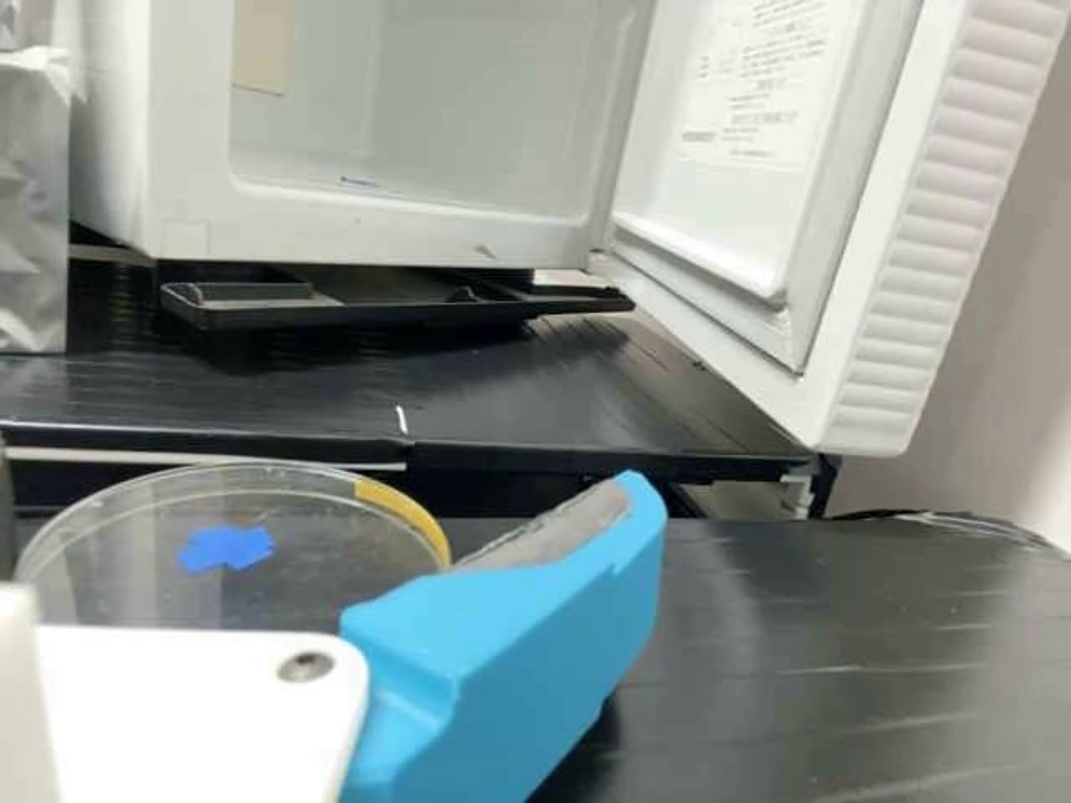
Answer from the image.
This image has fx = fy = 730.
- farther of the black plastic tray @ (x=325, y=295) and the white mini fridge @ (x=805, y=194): black plastic tray
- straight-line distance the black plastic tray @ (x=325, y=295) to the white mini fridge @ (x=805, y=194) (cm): 25.5
